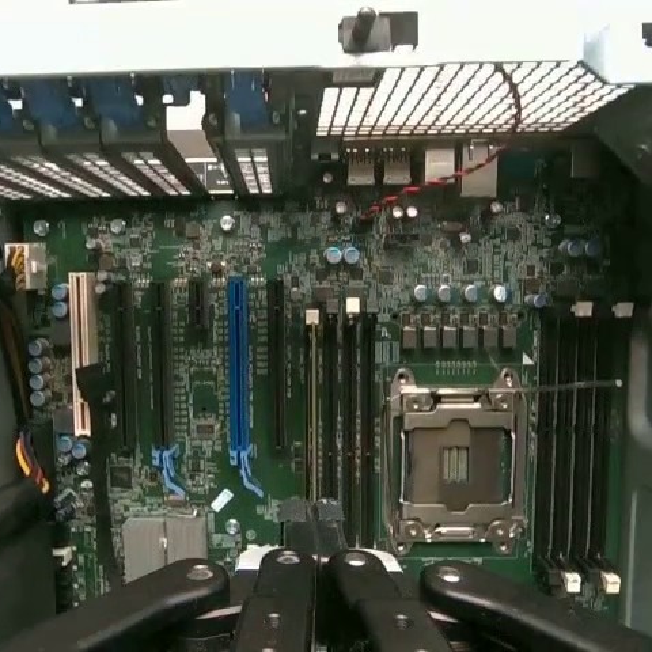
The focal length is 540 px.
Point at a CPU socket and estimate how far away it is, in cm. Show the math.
Pixel: (451, 461)
Edge pixels: (454, 387), (454, 541)
Size in the image = 541 - 387 = 154 px
Real size: about 8.5 cm
Depth = focal length * real size / size in the image = 540 * 8.5 / 154 = 29.8 cm
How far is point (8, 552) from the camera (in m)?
0.24
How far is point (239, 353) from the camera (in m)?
0.28
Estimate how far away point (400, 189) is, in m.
0.28
